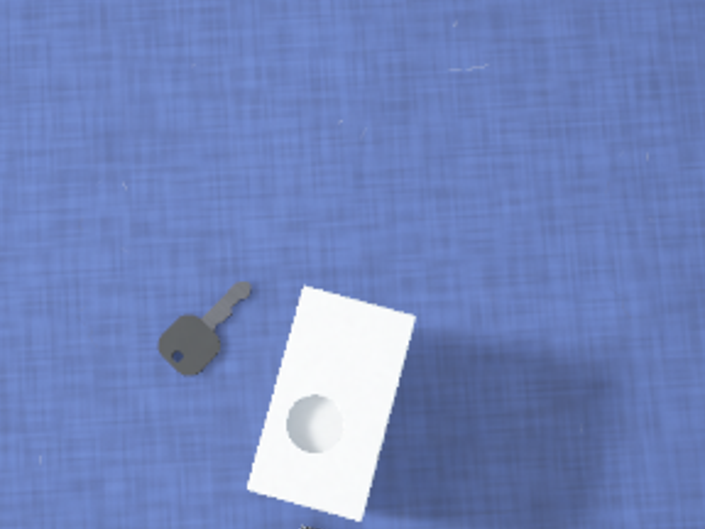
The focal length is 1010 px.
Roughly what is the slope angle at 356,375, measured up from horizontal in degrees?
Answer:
0 degrees.
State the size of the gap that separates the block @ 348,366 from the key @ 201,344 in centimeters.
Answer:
2 centimetres.
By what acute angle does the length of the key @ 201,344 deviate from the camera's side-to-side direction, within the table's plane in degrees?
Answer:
47 degrees.
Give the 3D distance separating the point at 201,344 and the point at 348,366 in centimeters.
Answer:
9 centimetres.
